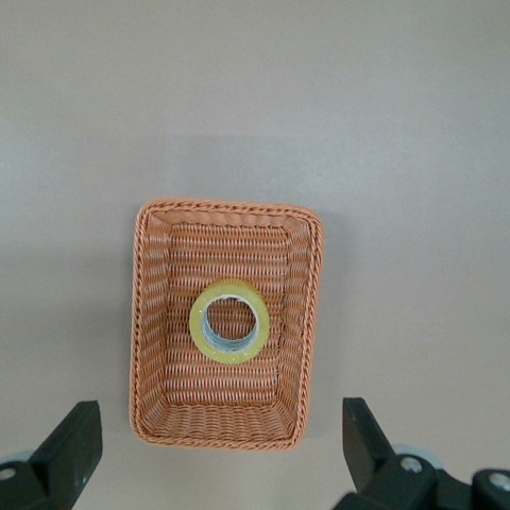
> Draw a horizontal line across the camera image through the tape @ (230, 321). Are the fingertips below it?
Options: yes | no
yes
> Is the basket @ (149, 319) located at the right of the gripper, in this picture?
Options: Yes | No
No
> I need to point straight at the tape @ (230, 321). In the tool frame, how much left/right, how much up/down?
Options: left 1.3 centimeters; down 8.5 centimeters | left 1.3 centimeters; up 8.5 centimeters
left 1.3 centimeters; down 8.5 centimeters
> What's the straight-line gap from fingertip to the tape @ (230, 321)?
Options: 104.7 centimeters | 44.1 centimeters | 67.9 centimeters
44.1 centimeters
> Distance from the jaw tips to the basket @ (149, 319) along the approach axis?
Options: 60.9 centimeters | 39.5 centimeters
39.5 centimeters
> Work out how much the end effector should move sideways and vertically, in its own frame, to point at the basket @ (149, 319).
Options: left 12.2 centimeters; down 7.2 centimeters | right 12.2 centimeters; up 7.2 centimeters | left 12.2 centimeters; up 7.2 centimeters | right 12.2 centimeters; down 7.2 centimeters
left 12.2 centimeters; down 7.2 centimeters
